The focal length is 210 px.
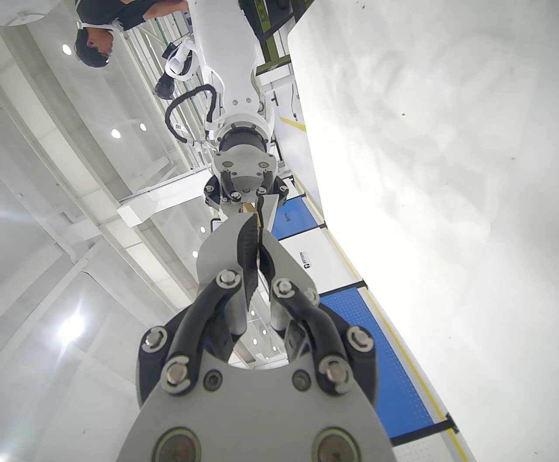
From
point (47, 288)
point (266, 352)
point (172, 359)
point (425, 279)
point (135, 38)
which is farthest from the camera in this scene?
point (266, 352)

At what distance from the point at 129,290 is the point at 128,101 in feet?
12.501

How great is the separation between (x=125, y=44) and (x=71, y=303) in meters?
4.912

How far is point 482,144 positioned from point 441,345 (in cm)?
28.4

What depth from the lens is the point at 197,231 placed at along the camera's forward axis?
562.7 centimetres

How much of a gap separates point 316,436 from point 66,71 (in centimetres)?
513.5

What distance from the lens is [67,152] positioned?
2.810 meters

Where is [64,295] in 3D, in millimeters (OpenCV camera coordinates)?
(-2644, 810, 2598)

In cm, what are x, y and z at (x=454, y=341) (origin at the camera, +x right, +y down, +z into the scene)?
(24.6, 13.9, 25.3)

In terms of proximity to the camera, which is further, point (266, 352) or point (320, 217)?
point (266, 352)

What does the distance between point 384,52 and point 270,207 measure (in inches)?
8.34

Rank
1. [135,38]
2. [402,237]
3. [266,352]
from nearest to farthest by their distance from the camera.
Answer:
[402,237]
[135,38]
[266,352]

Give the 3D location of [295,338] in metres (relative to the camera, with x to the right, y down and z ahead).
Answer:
(0.012, 0.042, 0.082)

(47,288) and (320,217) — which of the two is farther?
(320,217)

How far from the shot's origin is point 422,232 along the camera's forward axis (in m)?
0.257

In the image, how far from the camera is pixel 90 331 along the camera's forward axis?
2831 millimetres

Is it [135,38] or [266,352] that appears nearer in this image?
[135,38]

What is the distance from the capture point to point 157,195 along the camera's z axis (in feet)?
12.077

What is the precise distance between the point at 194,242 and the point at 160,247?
107.7cm

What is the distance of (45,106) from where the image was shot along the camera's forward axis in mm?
2584

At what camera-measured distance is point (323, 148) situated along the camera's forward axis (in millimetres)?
534

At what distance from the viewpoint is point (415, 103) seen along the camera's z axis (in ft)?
0.652

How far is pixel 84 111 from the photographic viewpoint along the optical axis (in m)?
3.301
